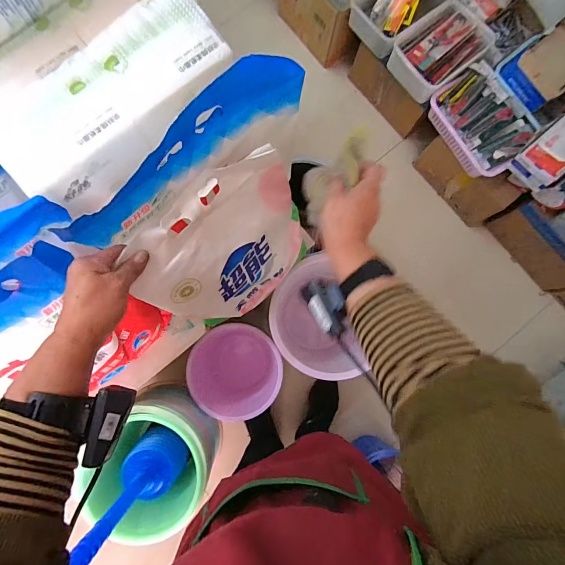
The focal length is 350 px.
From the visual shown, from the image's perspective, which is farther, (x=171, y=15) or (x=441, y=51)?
(x=441, y=51)

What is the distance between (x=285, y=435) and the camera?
1135 millimetres

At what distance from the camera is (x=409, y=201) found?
4.478ft

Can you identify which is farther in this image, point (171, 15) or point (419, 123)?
point (419, 123)

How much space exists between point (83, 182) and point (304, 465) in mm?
497

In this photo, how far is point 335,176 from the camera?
1.490 ft

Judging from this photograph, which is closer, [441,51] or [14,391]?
[14,391]

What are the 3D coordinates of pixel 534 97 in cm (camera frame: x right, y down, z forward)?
(72.1, -52.9, 102.4)

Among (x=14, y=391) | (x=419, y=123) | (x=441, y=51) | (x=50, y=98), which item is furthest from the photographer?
(x=419, y=123)

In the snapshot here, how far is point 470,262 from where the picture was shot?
1.349m

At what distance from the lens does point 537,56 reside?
954 mm

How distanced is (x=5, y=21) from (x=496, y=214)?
4.225ft

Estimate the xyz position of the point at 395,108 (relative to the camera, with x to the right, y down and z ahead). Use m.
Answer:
(0.380, -0.586, 1.187)

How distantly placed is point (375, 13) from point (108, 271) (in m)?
1.166

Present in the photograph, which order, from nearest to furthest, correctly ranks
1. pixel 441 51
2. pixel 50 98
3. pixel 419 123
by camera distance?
pixel 50 98, pixel 441 51, pixel 419 123

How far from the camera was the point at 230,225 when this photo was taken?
45.5 centimetres

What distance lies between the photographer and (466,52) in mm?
1025

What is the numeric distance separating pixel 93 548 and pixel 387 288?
53.3cm

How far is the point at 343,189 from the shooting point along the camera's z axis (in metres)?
0.437

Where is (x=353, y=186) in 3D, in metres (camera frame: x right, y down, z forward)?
(0.088, -0.120, 0.436)

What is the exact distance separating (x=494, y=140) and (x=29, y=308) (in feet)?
3.989

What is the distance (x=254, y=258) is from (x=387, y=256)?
44.88 inches

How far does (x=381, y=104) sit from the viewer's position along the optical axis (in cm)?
123.2
